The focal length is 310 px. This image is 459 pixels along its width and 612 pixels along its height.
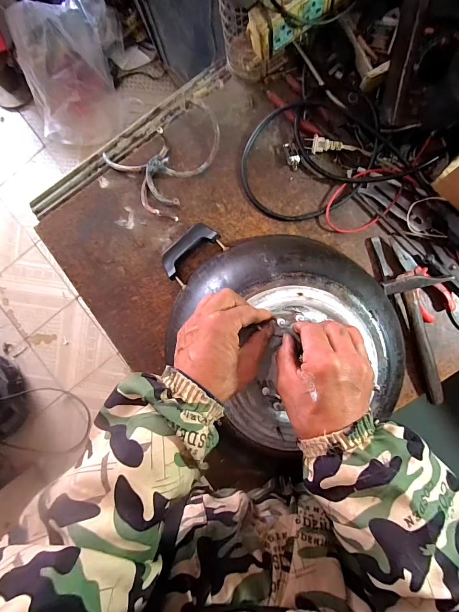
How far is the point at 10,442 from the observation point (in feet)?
4.23

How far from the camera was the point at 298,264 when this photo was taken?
387 mm

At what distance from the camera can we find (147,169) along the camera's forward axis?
0.49 meters

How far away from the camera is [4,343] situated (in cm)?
127.4

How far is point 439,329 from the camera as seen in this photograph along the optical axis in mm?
499

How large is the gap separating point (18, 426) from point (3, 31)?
58.61 inches

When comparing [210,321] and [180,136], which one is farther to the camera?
[180,136]

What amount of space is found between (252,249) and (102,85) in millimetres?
1316

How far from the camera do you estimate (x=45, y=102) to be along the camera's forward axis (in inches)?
46.77

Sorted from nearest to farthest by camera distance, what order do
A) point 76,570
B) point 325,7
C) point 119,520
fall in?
point 76,570 → point 119,520 → point 325,7

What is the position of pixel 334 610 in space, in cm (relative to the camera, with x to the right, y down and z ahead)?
(10.1, 29.4, 30.3)

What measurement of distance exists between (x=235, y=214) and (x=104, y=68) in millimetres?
1114

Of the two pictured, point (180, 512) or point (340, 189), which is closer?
point (180, 512)

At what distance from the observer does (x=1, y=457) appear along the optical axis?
4.289ft

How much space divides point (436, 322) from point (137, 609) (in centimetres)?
52.6

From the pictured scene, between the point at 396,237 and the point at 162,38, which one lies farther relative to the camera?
the point at 162,38

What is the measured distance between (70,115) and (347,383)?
1.42 m

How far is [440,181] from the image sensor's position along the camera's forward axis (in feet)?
1.42

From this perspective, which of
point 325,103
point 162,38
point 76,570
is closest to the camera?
point 76,570

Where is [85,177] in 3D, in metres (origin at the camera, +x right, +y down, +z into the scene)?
(-0.245, -0.218, 0.532)

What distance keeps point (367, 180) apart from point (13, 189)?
4.538 ft

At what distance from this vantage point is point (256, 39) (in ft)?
1.29

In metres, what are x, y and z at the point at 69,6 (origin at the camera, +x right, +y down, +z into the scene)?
(-0.518, -0.969, 1.015)
